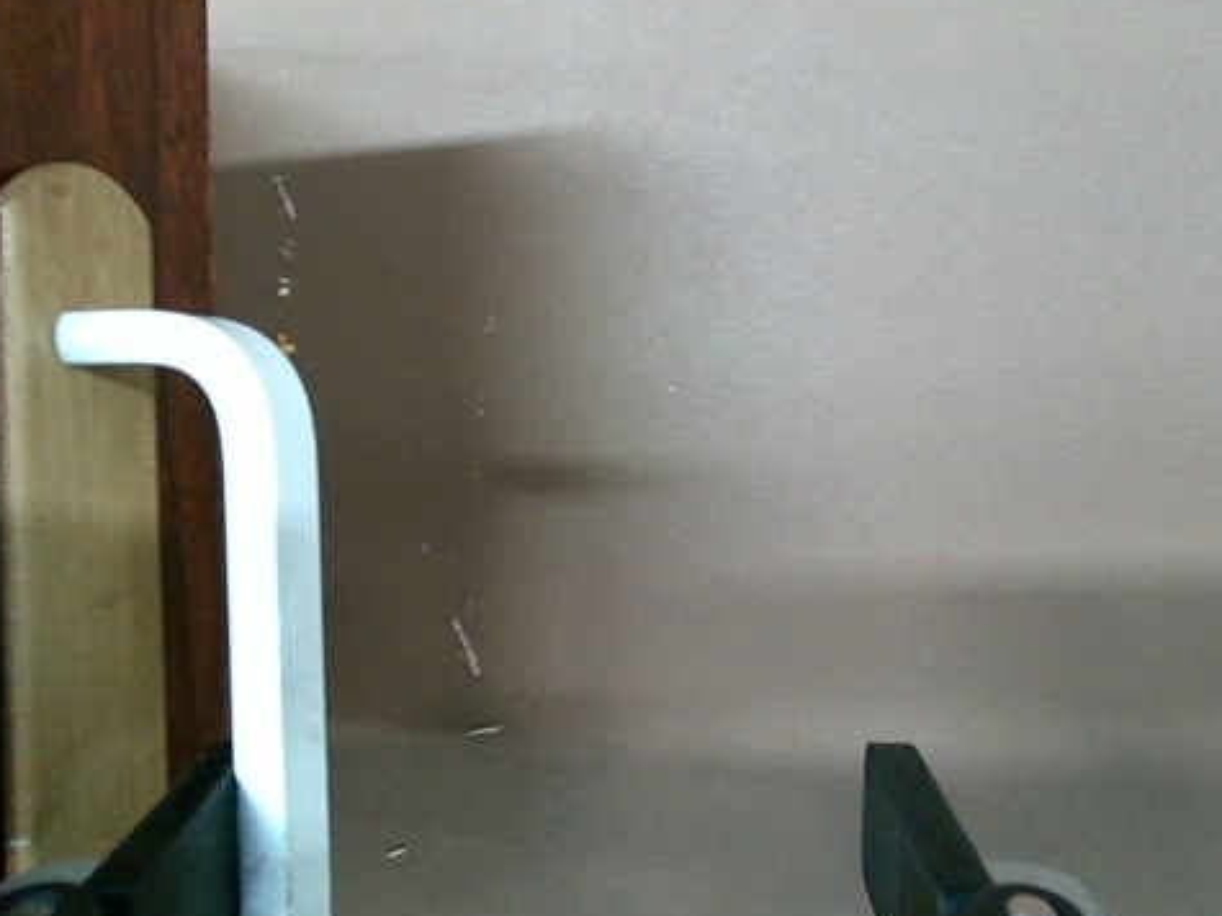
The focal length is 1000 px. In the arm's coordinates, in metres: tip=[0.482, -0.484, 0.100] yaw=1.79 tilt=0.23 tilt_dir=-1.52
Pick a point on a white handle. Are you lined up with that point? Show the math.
White handle: pixel (243, 371)
Where the gripper would land: (689, 596)
Error right in the picture: about -0.033 m
Error up in the picture: about 0.067 m
Picture right, in the arm's axes = (cos(yaw), sin(yaw)) = (cos(1.79), sin(1.79)) = (-0.217, 0.976)
Picture up, in the arm's axes = (-sin(yaw), cos(yaw)) = (-0.976, -0.217)
Move = error right * picture right + error up * picture up = -0.033 * (-0.217, 0.976) + 0.067 * (-0.976, -0.217) = (-0.058, -0.047) m
New position = tip + move = (0.482, -0.484) + (-0.058, -0.047) = (0.424, -0.531) m
Length of the move = sqrt((-0.058)^2 + (-0.047)^2) = 0.075 m
Lined up (within 0.02 m)? 0.075 >= 0.02, so no
